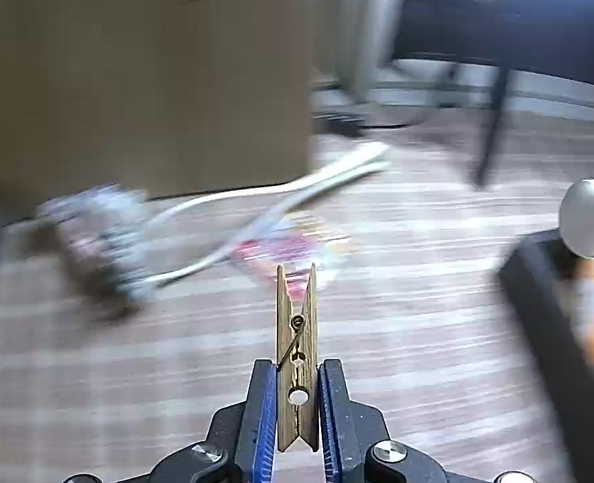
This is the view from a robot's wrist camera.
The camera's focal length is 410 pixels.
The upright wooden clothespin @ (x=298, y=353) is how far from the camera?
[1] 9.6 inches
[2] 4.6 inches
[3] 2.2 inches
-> [2] 4.6 inches
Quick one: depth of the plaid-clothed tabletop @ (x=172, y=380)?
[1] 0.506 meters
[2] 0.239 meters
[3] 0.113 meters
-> [2] 0.239 meters
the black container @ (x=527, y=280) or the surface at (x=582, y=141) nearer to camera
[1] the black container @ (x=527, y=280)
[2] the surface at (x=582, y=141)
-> [1] the black container @ (x=527, y=280)
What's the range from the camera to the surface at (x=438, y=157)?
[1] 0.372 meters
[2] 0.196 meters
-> [1] 0.372 meters
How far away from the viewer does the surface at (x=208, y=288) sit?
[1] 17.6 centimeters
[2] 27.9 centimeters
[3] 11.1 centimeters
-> [2] 27.9 centimeters
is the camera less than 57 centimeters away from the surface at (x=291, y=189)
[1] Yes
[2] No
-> [1] Yes
